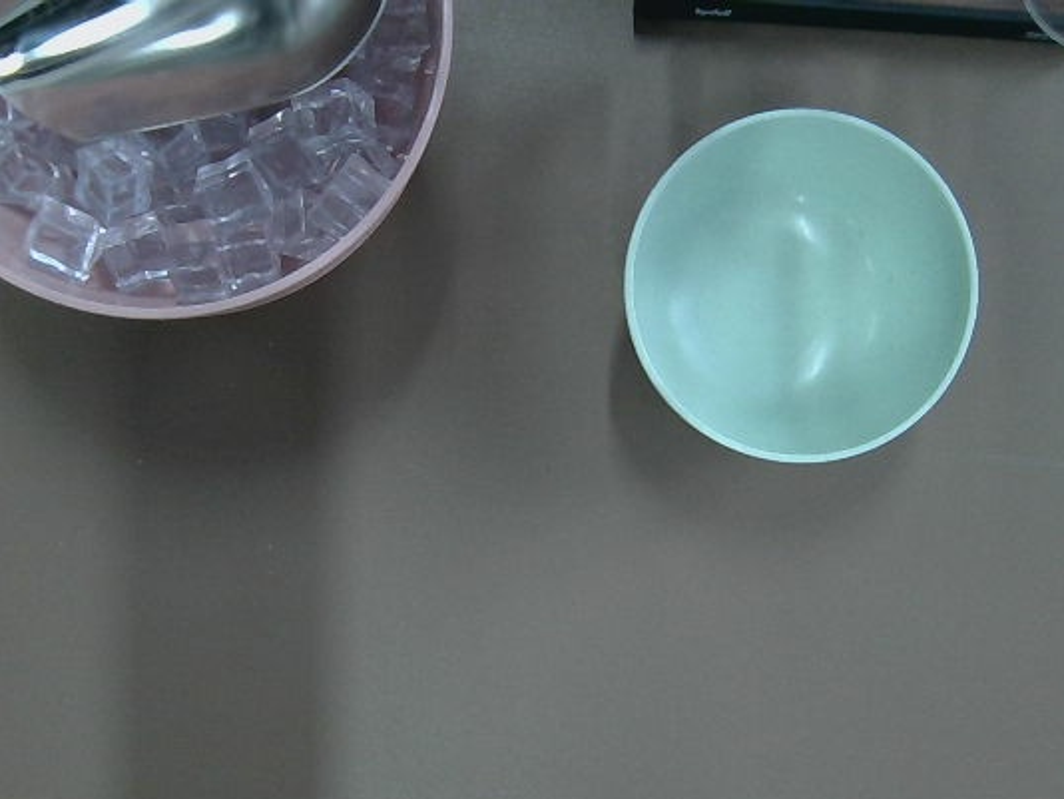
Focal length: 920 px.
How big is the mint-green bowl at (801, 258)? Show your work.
Physical span ~ 13.5 cm
Edge pixels: (801, 110), (801, 461)
Apparent span = 461 - 110 = 351 px
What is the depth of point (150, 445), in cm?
40.2
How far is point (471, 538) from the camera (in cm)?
40.5
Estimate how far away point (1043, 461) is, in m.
0.410
